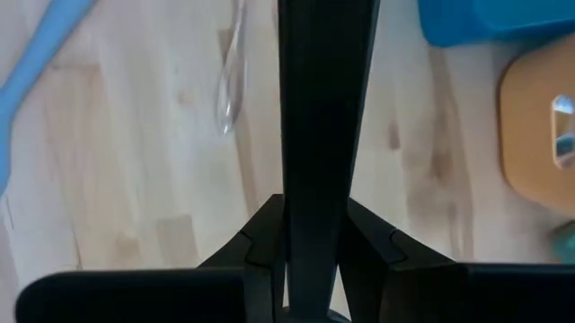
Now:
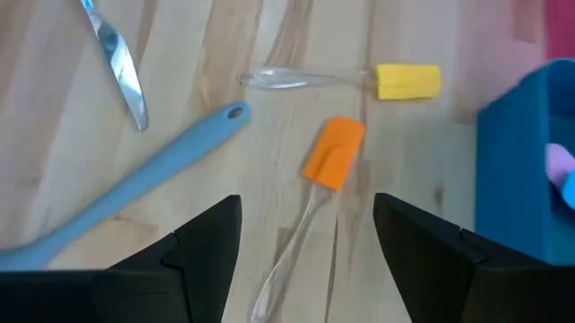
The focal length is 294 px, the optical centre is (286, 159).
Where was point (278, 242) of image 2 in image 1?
[221, 44]
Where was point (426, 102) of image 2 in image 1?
out of view
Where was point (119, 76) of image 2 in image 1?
out of view
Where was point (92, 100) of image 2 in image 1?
out of view
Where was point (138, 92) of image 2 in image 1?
out of view
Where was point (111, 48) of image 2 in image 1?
out of view
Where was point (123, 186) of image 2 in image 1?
[43, 30]
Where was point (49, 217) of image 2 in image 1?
out of view
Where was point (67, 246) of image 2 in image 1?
[22, 105]
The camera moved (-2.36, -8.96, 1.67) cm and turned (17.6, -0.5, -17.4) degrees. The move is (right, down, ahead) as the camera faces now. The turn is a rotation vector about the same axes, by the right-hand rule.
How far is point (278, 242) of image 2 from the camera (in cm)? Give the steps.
In image 1: (221, 44)
Lens distortion: small
With the camera's turn undone = (221, 44) rotated by (-17.6, 0.5, 17.4) degrees = (250, 126)
Disparity in y = 126 − 242 = -116 px
Pixels from centre = 126 − 159 = -33 px
Depth = (focal length × move down − pixels from centre × move ahead) / disparity = (294 × (-8.96) − (-33) × 1.67) / (-116) = (-2634.24 − (-55.11)) / (-116) = -2579.13 / (-116) = 22.2 cm
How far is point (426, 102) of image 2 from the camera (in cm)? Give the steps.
In image 1: out of view, so can't triangulate
Depth ≈ 25.6 cm
